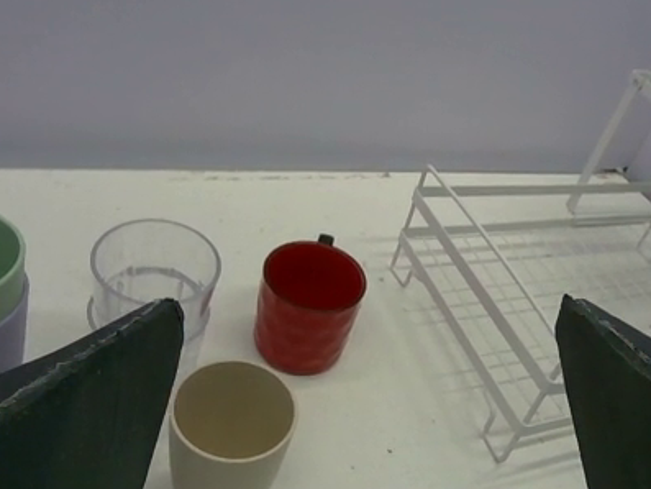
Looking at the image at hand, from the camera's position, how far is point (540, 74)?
879 millimetres

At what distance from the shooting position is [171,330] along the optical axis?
14.1 cm

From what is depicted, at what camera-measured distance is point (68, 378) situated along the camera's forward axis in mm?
103

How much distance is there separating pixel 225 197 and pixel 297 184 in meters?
0.096

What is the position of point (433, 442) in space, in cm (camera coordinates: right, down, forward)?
(9.2, 16.7, 53.7)

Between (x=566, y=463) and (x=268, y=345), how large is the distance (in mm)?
282

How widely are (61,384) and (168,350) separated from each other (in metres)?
0.040

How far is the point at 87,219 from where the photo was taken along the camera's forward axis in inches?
26.49

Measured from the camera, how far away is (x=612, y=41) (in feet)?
2.871

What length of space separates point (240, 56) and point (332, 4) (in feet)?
0.395

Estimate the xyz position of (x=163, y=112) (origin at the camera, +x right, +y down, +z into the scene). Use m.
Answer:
(-0.184, -0.152, 0.757)

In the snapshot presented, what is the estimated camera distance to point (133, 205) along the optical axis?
70.2 cm

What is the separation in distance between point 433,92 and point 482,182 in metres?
0.153

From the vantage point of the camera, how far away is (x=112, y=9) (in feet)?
2.193

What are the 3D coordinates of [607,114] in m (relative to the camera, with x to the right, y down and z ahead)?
(0.449, -0.208, 0.970)

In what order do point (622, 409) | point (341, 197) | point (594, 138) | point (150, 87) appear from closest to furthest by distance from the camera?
point (622, 409) < point (150, 87) < point (341, 197) < point (594, 138)

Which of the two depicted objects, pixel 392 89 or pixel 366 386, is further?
pixel 392 89

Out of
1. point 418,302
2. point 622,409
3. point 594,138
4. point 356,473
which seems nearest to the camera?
point 622,409

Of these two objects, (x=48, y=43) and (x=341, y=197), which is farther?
(x=341, y=197)

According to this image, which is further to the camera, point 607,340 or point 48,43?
point 48,43

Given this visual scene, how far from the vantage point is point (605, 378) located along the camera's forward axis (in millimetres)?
111

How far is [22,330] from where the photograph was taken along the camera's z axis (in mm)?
423

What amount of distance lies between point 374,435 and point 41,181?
439mm
